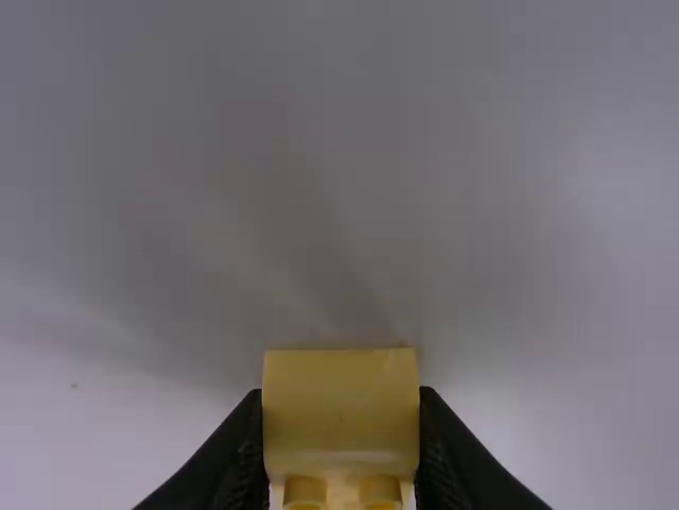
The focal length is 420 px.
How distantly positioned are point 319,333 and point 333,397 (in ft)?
0.04

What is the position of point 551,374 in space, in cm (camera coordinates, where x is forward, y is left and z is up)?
(9.8, -5.0, -2.7)

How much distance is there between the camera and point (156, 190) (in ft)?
0.20

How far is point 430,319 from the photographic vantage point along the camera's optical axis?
0.08m

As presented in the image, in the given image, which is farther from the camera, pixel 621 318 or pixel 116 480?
pixel 116 480

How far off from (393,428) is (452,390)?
27mm

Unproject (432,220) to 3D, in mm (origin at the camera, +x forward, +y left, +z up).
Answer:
(66, -15, 6)

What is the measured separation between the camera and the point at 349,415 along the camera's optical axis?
0.08m

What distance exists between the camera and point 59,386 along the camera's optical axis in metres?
0.10

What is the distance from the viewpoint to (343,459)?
0.08 meters

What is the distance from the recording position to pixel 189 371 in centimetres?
9.3

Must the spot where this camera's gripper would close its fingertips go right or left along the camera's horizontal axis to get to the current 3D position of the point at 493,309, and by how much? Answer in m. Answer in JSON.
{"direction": "right", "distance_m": 0.029}

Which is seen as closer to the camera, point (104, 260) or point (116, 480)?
point (104, 260)

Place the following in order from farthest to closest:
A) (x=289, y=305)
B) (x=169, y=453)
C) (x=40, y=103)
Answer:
(x=169, y=453) > (x=289, y=305) > (x=40, y=103)

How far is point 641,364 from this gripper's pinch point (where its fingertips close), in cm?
7.1

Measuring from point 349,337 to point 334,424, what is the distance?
17 mm

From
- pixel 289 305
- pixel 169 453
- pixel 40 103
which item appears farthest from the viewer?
pixel 169 453

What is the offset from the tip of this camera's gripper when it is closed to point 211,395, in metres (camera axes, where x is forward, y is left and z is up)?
(0.005, 0.032, 0.002)

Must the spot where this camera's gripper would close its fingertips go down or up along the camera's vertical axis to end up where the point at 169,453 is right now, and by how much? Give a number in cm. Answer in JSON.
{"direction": "down", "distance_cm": 2.2}

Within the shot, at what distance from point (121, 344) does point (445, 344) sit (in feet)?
0.22

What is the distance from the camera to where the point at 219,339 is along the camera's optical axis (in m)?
0.09

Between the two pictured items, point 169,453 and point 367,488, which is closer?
point 367,488

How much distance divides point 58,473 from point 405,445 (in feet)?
0.38

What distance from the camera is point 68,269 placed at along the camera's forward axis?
7.1 centimetres

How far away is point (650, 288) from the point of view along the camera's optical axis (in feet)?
0.26

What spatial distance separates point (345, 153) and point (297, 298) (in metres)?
0.03

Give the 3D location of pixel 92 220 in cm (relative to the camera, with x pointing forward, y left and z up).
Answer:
(6.5, 3.9, 0.6)
